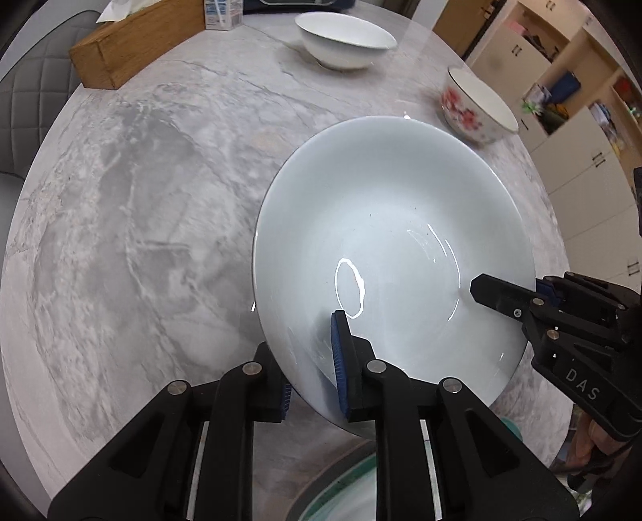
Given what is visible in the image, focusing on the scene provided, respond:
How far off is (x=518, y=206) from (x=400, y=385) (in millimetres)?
308

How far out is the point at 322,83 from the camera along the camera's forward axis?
0.754ft

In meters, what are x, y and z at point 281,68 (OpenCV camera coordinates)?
(-0.038, -0.223, 0.230)

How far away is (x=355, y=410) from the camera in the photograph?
6.4 centimetres

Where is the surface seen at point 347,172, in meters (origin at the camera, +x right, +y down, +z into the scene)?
(0.017, -0.043, 0.121)

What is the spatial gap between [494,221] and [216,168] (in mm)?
204

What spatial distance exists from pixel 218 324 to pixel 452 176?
0.17 m

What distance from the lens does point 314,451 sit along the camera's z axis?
13.0cm

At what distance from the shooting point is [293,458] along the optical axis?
0.414 ft

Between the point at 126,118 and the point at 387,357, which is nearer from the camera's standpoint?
the point at 387,357

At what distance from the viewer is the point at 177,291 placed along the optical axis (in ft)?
0.48

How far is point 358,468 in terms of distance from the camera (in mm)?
109

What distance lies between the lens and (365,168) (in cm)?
12.6

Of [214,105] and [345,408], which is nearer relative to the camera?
[345,408]

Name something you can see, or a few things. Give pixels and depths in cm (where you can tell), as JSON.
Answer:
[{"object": "green-rimmed dish", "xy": [341, 497]}, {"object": "white bowl", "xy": [344, 41]}, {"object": "large white deep plate", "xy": [395, 256], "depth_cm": 14.6}, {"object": "milk carton", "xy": [223, 12]}, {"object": "floral bowl", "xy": [475, 106], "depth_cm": 18.5}, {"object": "marble table", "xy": [133, 224], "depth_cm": 15.3}]

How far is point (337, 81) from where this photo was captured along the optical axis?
23.6 centimetres

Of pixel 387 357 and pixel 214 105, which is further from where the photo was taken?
pixel 214 105

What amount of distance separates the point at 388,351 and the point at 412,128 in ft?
0.42
